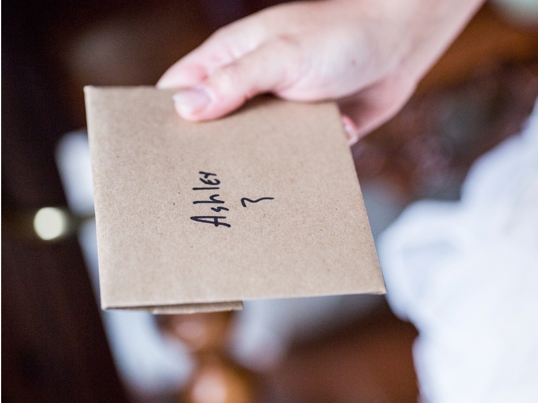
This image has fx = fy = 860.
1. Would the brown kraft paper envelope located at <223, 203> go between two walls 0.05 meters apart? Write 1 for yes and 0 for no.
0
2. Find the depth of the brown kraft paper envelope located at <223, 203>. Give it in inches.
15.2 inches
